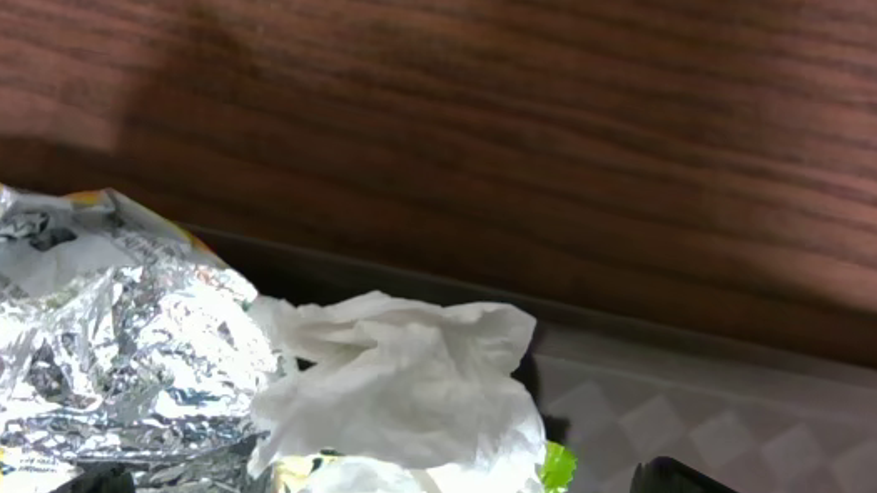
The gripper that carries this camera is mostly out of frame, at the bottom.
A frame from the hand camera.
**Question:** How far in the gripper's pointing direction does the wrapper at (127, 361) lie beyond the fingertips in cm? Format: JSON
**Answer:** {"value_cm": 1.4}

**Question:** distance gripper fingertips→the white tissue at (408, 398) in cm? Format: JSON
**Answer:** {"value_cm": 1.7}

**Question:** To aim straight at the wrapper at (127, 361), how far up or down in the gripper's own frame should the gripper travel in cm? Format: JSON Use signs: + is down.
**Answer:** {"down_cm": -1.8}

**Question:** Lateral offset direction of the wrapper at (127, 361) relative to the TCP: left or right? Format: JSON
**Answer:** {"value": "left"}

